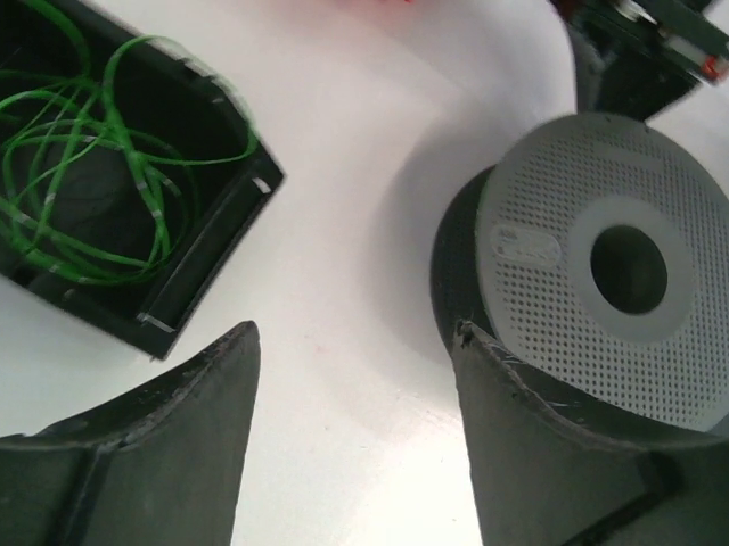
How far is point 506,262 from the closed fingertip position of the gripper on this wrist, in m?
0.139

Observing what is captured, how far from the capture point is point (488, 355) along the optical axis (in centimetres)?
11.3

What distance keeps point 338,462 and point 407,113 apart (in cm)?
23.4

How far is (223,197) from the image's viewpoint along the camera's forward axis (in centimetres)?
24.7

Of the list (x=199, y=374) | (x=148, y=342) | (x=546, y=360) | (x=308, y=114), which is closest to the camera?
(x=199, y=374)

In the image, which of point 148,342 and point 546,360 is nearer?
point 148,342

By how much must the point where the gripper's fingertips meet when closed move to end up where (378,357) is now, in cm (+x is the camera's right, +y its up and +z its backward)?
(1.1, -3.4, -15.0)

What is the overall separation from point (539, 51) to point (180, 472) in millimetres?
409

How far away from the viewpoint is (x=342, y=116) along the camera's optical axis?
12.92 inches

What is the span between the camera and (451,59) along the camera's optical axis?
36.3cm

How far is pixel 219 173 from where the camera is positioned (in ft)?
0.891

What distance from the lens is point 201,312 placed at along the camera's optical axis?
27.7 cm

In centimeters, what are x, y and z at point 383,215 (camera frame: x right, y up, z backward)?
(1.2, 3.8, -32.1)

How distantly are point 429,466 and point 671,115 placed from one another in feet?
1.172

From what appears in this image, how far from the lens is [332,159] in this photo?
0.320 metres

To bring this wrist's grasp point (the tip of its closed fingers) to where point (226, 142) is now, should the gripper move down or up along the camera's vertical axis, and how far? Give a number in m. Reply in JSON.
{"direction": "up", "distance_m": 0.085}

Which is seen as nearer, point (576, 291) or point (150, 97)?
point (150, 97)

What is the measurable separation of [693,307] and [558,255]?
95 mm

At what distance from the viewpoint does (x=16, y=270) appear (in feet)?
0.612

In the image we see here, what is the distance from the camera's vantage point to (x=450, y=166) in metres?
0.344

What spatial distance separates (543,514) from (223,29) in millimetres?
335

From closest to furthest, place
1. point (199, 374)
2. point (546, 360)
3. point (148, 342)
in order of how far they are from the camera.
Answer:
point (199, 374)
point (148, 342)
point (546, 360)

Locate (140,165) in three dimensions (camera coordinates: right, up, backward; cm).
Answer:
(-11.5, 5.5, -24.9)

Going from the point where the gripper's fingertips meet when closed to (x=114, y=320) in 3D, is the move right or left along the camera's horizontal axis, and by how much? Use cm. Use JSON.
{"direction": "left", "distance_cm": 10.5}

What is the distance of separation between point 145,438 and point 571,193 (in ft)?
0.887

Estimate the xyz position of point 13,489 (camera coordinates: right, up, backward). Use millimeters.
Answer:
(-35, -22, -48)
